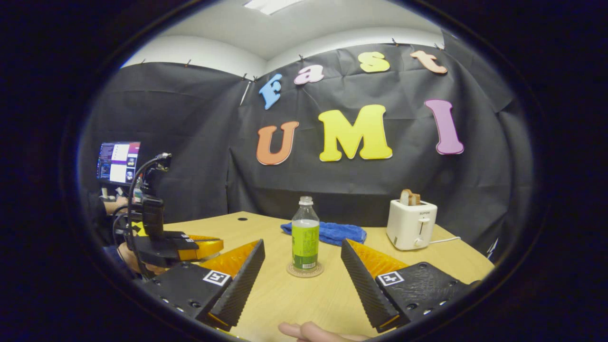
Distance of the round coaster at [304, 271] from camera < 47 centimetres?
yes
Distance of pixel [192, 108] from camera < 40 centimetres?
no
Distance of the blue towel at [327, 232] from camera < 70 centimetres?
yes
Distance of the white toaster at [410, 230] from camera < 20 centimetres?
no
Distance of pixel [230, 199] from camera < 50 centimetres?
no
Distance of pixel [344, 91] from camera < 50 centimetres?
no
